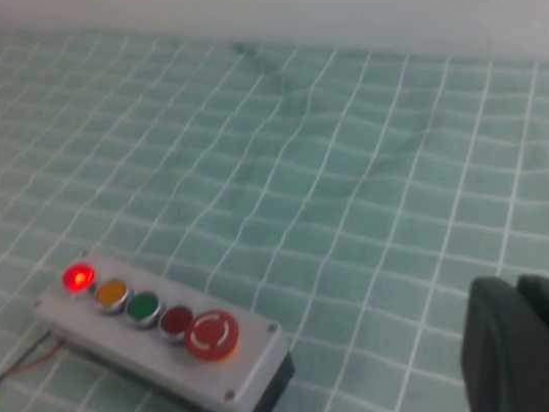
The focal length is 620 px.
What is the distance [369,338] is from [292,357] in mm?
64

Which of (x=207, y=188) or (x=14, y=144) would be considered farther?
(x=14, y=144)

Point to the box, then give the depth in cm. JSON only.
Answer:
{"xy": [165, 338], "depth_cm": 44.7}

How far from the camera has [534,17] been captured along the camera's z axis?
26.73 inches

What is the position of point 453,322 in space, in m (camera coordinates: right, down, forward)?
(0.144, 0.094, 0.498)

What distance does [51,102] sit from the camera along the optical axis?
2.793ft

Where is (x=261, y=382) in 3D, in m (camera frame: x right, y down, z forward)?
(-0.009, 0.126, 0.440)

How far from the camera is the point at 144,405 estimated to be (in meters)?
0.497

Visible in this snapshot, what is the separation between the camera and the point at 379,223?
0.585m

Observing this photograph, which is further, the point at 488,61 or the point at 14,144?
the point at 14,144

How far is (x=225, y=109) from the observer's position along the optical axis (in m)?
0.759

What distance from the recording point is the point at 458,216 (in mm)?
574

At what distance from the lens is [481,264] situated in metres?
0.533

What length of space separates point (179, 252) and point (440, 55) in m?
0.401

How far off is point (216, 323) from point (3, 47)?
0.762 m

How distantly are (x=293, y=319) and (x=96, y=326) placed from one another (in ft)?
0.530

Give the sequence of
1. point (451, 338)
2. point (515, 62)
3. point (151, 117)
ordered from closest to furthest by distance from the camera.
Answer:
point (451, 338) → point (515, 62) → point (151, 117)

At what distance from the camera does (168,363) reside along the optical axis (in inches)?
17.44
